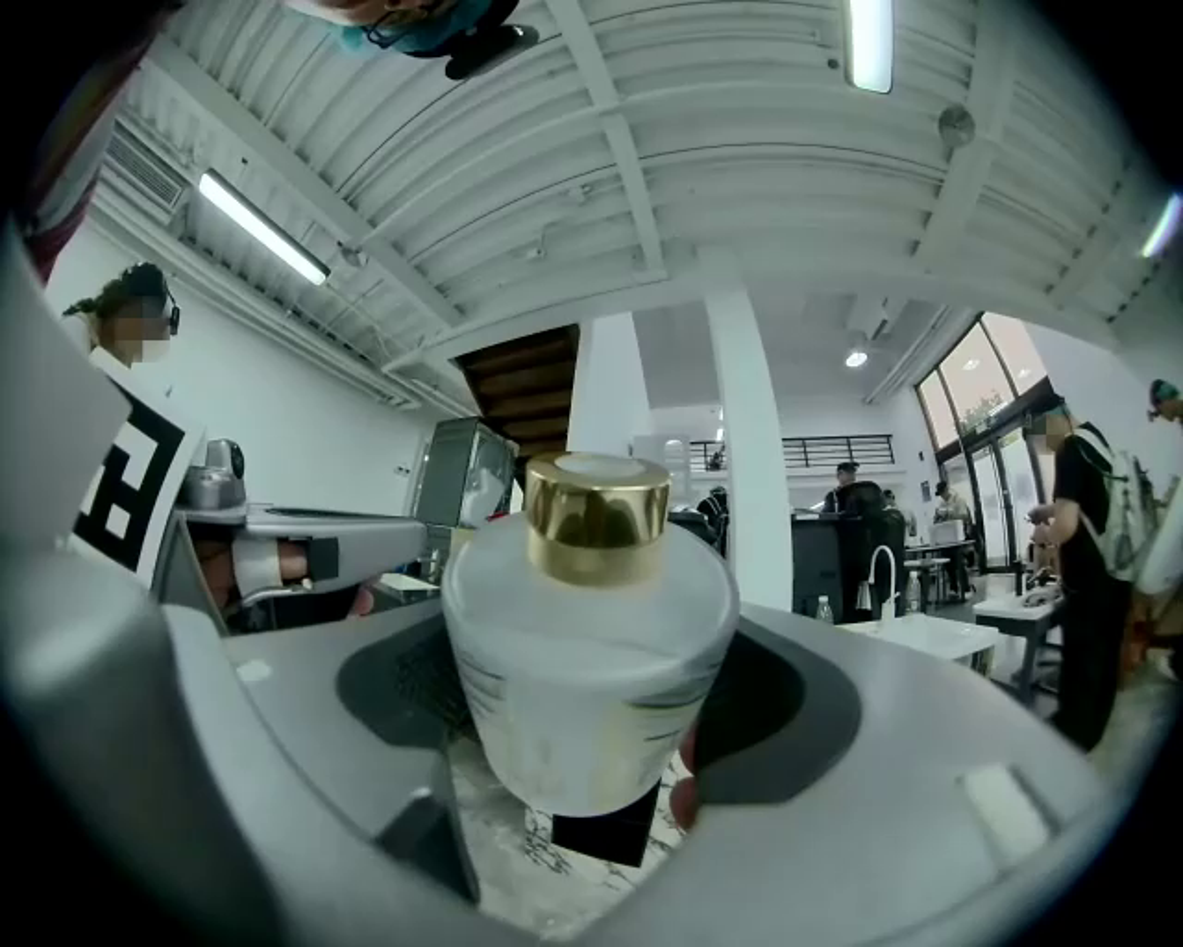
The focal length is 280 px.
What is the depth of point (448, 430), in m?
2.093
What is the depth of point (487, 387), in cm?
266.3
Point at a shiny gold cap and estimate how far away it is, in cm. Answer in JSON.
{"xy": [594, 507], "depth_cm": 5.3}
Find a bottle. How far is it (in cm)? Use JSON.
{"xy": [588, 620], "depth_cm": 5.2}
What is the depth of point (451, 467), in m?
1.966
